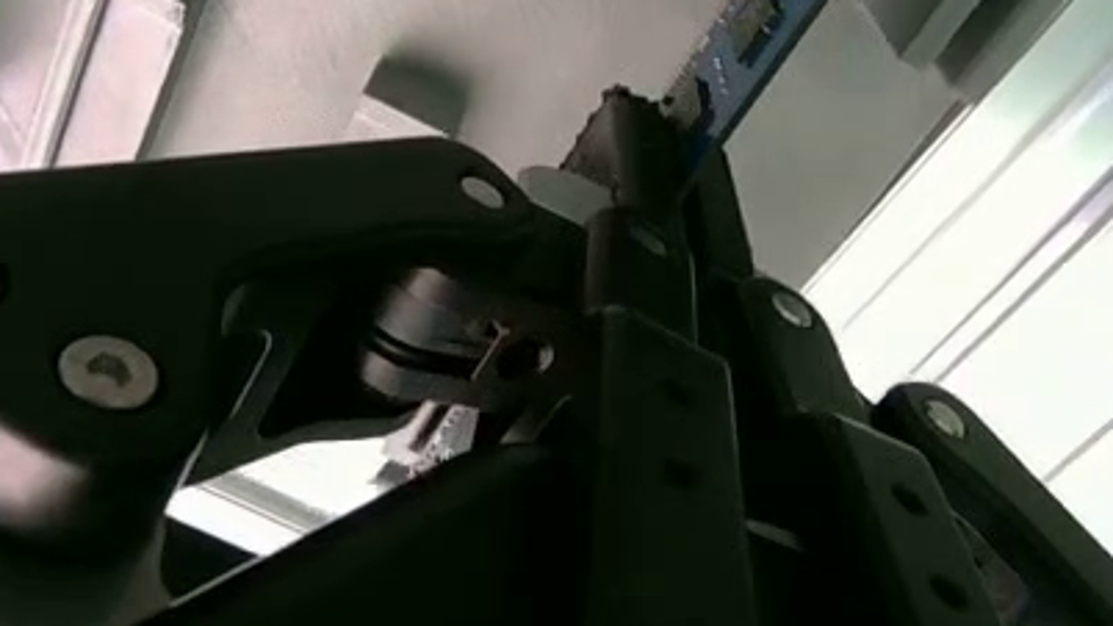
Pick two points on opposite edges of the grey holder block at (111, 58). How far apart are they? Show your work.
Actual size ≈ 1.8 cm
Edges: (59, 41), (172, 78)
Size in pixels = √((172 − 59)² + (78 − 41)²) = 119 px
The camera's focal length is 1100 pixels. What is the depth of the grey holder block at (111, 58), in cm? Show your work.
Depth = focal length × actual size ÷ size in pixels = 1100 × 1.8 ÷ 119 = 16.6 cm
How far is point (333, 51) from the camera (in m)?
0.19
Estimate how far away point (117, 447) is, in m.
0.07
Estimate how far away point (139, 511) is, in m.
0.07
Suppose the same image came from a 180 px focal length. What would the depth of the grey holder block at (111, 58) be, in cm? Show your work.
Depth = focal length × actual size ÷ size in pixels = 180 × 1.8 ÷ 119 = 2.7 cm
